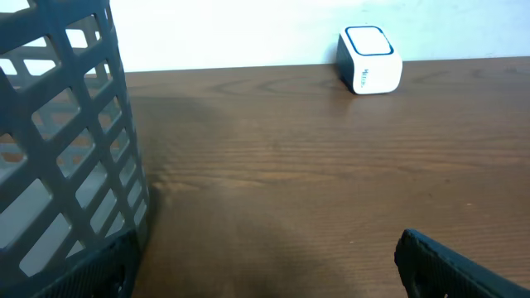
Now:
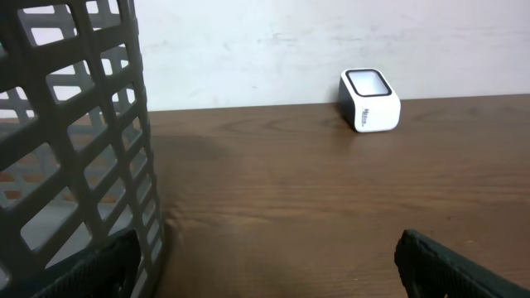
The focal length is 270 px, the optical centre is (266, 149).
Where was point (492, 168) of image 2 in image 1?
[493, 131]
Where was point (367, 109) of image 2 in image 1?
[366, 69]
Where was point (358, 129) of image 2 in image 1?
[356, 91]
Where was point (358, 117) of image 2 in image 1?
[357, 78]
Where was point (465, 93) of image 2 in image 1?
[469, 56]
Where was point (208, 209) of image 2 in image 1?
[197, 172]
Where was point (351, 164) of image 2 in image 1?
[348, 126]
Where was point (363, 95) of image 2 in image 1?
[364, 54]
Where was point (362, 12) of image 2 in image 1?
out of view
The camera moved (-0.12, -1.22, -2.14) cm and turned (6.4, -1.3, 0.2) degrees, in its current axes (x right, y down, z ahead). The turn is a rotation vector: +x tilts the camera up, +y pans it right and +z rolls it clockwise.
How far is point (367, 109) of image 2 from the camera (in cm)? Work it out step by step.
In image 1: (366, 69)
Lens distortion: small
Corrected for the turn = (366, 69) rotated by (-6.4, 1.3, -0.2) degrees = (370, 100)
Disparity in y = 100 - 109 = -9 px, too small to triangulate
Depth by eye: about 47.0 cm
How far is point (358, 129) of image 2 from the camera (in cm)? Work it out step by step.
In image 1: (356, 91)
Lens distortion: small
Corrected for the turn = (356, 91) rotated by (-6.4, 1.3, -0.2) degrees = (361, 121)
Disparity in y = 121 - 129 = -8 px, too small to triangulate
Depth by eye: about 49.0 cm
